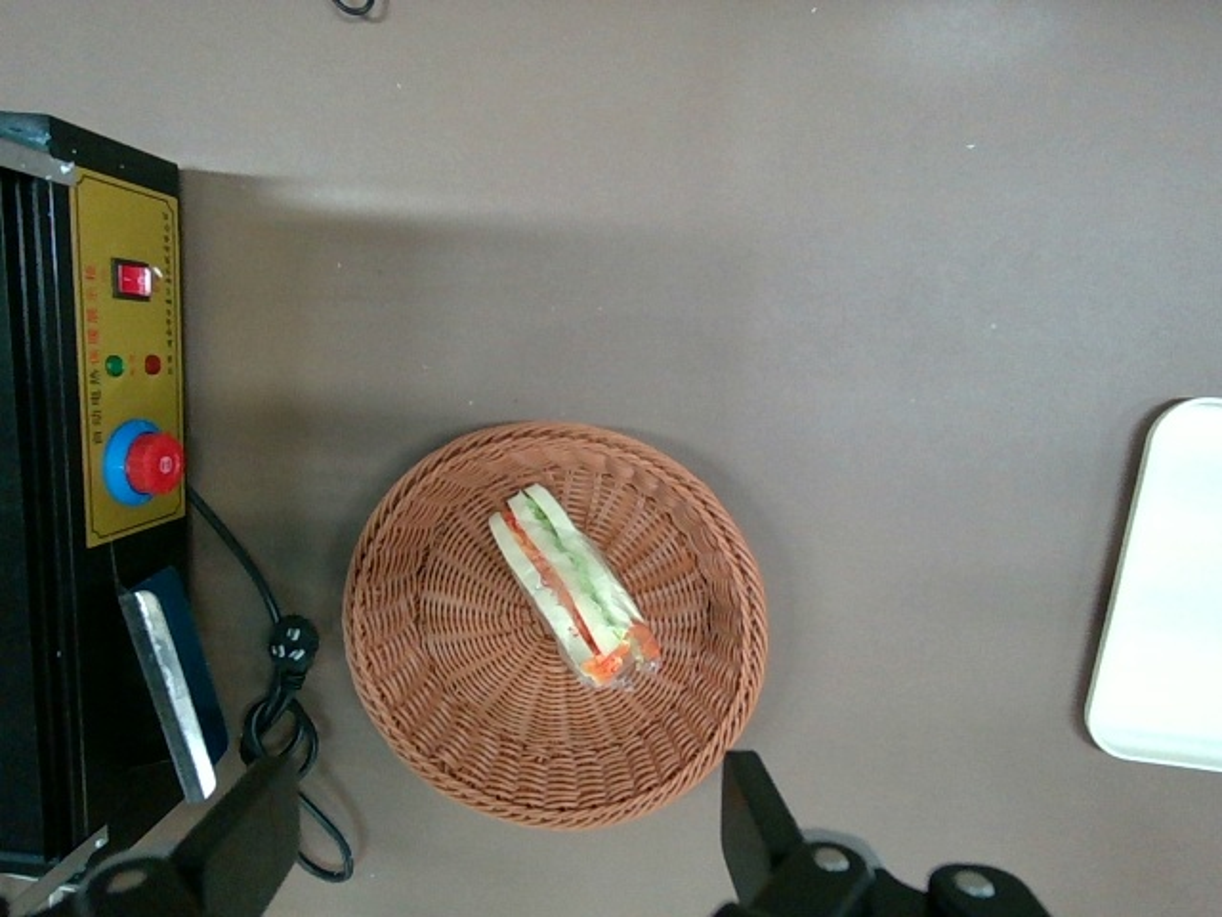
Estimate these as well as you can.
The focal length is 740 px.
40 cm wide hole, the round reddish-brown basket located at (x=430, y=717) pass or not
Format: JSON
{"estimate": true}

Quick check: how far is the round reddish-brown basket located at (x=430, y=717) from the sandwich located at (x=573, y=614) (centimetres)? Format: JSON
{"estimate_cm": 18.2}

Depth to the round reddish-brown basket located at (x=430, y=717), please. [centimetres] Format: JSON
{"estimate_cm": 54.7}

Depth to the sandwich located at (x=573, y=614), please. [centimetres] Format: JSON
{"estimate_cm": 44.2}

